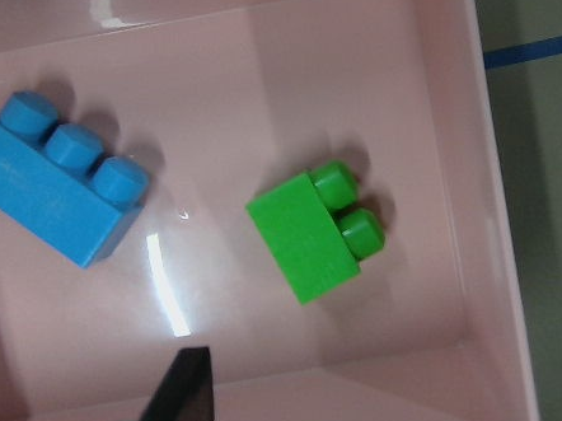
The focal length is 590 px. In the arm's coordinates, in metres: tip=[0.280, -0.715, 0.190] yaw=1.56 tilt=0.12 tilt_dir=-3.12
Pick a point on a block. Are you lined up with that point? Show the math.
Block: pixel (29, 164)
Going straight down, the gripper lands at: (369, 253)
Offset right in the picture ~ -0.180 m
Offset up in the picture ~ 0.052 m
Picture right, in the arm's axes = (cos(yaw), sin(yaw)) = (cos(1.56), sin(1.56)) = (0.011, 1.000)
Picture up, in the arm's axes = (-sin(yaw), cos(yaw)) = (-1.000, 0.011)
Move = offset right * picture right + offset up * picture up = -0.180 * (0.011, 1.000) + 0.052 * (-1.000, 0.011) = (-0.054, -0.179) m
Target = tip + move = (0.280, -0.715) + (-0.054, -0.179) = (0.226, -0.894) m
Length of the move = sqrt((-0.054)**2 + (-0.179)**2) = 0.187 m
Lined up (within 0.02 m)? 0.187 >= 0.02, so no
